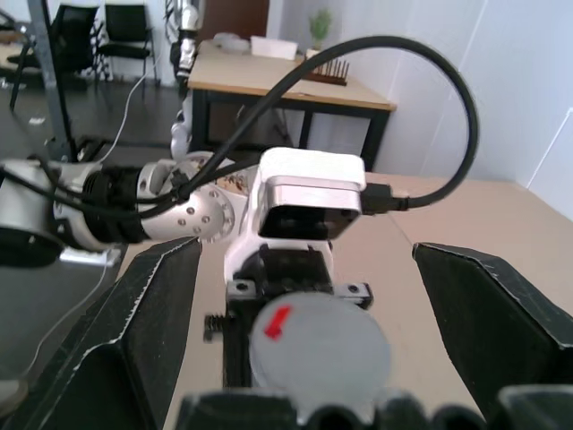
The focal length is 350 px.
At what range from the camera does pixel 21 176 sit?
0.245 m

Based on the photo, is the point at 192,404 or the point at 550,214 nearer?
the point at 192,404

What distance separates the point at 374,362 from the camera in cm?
11.1

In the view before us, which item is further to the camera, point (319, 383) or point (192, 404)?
point (319, 383)

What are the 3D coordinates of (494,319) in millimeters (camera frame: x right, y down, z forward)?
(42, 21, 70)

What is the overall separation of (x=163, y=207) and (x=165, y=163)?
76mm

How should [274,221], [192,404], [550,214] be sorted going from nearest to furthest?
[192,404] < [274,221] < [550,214]

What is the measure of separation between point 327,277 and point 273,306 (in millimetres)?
55

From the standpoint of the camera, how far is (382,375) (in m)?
0.108

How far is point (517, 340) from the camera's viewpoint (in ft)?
0.210

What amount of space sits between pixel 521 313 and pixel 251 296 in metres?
0.117

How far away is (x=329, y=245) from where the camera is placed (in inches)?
7.67

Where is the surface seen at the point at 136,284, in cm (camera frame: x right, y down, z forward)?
(-2.8, 1.3, 6.8)

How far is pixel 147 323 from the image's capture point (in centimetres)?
6.5

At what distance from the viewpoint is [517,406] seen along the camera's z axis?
5.0 centimetres

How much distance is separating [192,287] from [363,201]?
96mm

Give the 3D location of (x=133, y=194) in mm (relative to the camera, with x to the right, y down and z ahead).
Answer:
(-104, -14, 248)

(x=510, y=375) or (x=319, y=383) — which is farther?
(x=319, y=383)

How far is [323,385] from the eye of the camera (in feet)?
0.341

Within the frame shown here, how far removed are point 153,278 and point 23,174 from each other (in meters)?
0.242

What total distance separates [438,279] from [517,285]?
2.4 cm

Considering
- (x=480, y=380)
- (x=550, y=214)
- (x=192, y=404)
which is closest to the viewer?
(x=192, y=404)

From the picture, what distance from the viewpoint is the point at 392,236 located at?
55.3 centimetres
